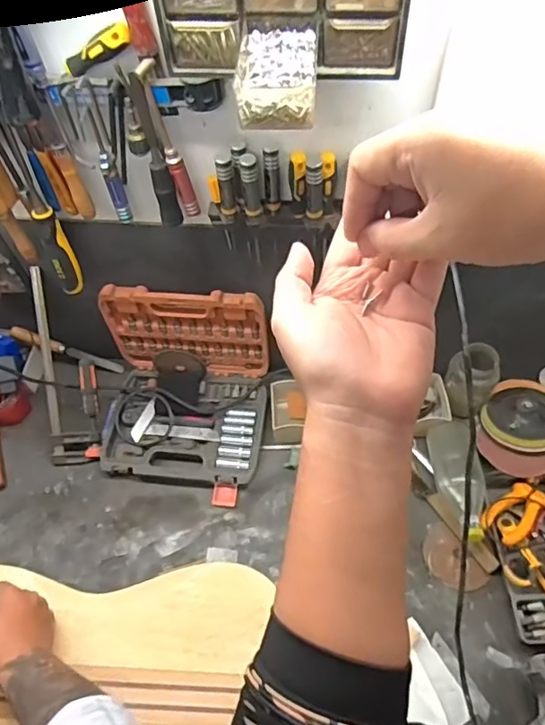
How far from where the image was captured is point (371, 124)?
55.2cm

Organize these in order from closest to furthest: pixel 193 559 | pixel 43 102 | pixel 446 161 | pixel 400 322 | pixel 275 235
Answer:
pixel 446 161, pixel 400 322, pixel 43 102, pixel 275 235, pixel 193 559

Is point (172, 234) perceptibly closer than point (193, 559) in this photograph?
Yes

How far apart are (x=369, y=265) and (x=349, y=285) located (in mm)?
21

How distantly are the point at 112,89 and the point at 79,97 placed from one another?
0.120 feet

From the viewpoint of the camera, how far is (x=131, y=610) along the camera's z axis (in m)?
0.69

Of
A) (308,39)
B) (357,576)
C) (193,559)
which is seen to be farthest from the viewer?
(193,559)

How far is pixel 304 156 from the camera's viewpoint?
57.1 centimetres

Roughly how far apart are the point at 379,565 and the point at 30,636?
1.573 ft

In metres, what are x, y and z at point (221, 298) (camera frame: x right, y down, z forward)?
(-0.073, -0.093, 0.776)

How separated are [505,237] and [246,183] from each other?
0.37 m

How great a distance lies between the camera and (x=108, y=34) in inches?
19.20

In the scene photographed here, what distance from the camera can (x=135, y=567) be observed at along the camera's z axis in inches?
30.64

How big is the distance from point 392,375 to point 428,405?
0.59m

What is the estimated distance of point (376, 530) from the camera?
1.007ft

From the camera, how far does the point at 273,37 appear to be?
1.309 feet

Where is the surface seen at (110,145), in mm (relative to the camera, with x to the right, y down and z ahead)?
(-175, -235, 579)

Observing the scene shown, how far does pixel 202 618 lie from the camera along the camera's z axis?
0.70 m

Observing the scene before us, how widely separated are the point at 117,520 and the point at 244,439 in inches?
8.97

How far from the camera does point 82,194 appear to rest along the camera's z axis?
629mm

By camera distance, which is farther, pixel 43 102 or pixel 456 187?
pixel 43 102

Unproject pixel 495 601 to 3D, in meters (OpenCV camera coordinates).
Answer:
(0.302, 0.325, 0.726)
